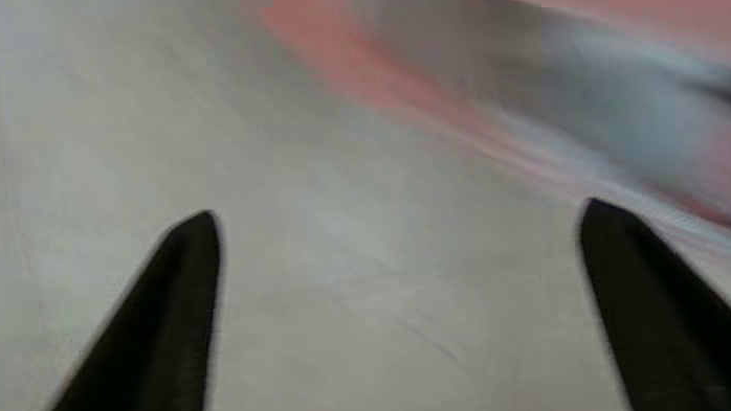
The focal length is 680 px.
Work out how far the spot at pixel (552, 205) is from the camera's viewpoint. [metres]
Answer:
About 0.480 metres from the camera.
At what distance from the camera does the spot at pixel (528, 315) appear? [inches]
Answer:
Approximately 19.6 inches.
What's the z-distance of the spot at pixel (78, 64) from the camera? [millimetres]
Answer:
The spot at pixel (78, 64) sits about 352 millimetres away.
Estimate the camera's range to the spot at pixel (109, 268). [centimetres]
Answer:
38.2 centimetres from the camera.
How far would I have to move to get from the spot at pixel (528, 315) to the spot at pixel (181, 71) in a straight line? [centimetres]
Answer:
Somewhere around 29.3 centimetres.
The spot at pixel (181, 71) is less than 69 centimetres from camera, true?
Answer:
Yes.
